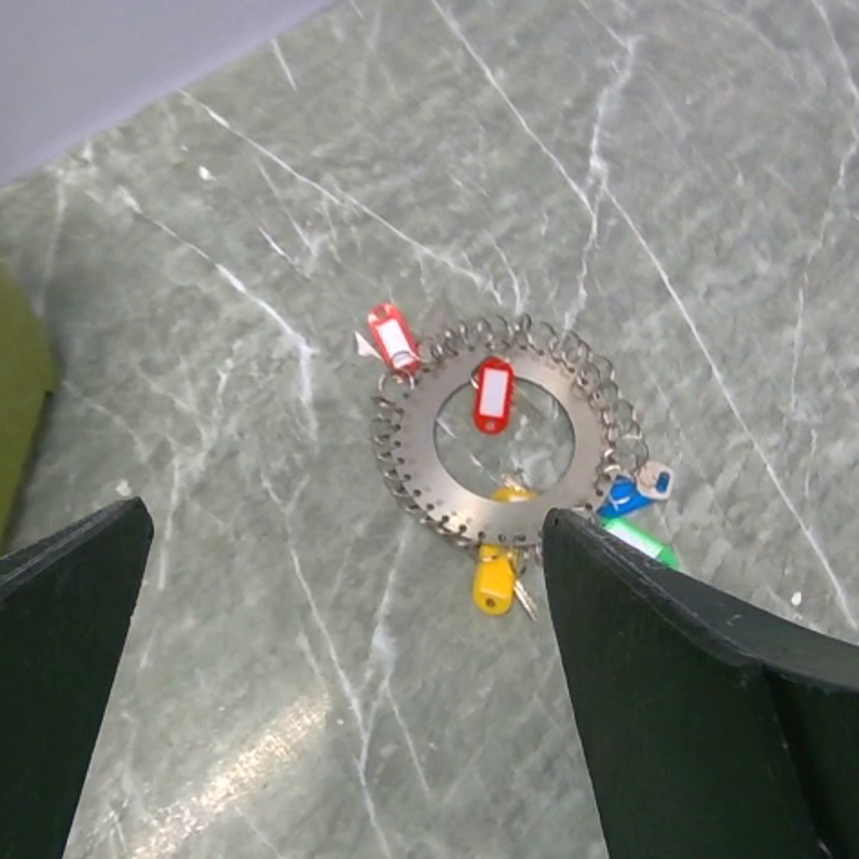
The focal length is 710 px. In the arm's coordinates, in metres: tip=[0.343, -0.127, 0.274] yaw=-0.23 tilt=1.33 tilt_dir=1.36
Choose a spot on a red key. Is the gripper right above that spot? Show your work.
Red key: pixel (493, 376)
Going straight down, the gripper lands at: (379, 681)
Offset right in the image ≈ 0.071 m
Offset up in the image ≈ 0.184 m
Image right, in the arm's axes = (cos(yaw), sin(yaw)) = (cos(-0.23), sin(-0.23)) = (0.974, -0.228)
Image up, in the arm's axes = (-sin(yaw), cos(yaw)) = (0.228, 0.974)
Move = offset right * image right + offset up * image up = 0.071 * (0.974, -0.228) + 0.184 * (0.228, 0.974) = (0.111, 0.163) m
New position = tip + move = (0.343, -0.127) + (0.111, 0.163) = (0.454, 0.036) m
Length of the move = sqrt(0.111^2 + 0.163^2) = 0.197 m
Lined up (within 0.02 m)? 0.197 >= 0.02, so no
